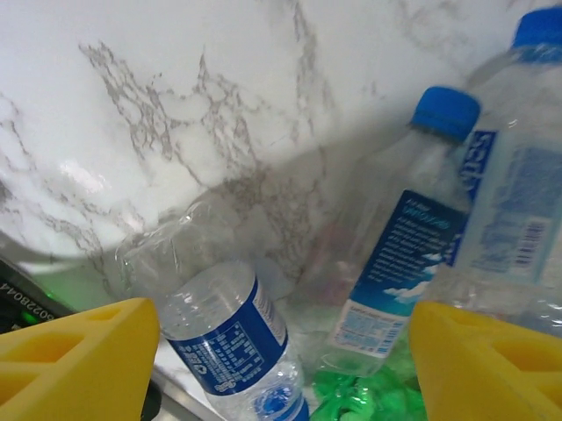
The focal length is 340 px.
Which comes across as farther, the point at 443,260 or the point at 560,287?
the point at 560,287

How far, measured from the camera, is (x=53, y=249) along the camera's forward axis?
188mm

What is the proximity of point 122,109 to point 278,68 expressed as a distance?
84 millimetres

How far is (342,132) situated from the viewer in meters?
0.201

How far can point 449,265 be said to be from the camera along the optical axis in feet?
0.611

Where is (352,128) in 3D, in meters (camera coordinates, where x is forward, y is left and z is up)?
(0.202, -0.043, 0.047)

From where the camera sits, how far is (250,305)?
166 mm

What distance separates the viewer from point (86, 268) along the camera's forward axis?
19.4 cm

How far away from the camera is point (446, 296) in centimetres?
19.1

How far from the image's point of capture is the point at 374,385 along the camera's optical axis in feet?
0.688

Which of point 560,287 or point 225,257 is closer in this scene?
point 225,257

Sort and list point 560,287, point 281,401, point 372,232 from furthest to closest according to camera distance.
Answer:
point 560,287, point 281,401, point 372,232

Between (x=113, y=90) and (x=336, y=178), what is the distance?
0.130 meters

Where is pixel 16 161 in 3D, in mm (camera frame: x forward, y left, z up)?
(172, 134, 24)

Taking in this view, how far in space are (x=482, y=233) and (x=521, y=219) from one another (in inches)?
0.77

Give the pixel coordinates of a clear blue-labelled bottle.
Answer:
(225, 338)

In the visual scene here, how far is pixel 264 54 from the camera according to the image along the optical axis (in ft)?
0.595

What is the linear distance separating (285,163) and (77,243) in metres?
0.125
